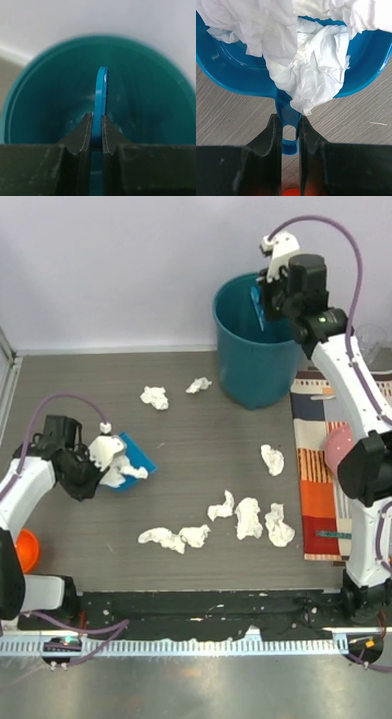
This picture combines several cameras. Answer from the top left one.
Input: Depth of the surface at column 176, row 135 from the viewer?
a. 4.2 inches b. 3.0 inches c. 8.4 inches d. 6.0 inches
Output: c
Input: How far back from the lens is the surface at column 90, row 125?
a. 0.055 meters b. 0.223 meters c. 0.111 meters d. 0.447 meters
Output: c
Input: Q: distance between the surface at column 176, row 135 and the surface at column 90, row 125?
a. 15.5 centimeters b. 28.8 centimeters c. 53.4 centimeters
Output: a
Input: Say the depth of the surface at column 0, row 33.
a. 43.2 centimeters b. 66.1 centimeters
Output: a
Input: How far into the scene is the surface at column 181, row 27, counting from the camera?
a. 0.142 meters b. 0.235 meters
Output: b
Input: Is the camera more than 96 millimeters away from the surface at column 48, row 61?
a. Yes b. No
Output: a
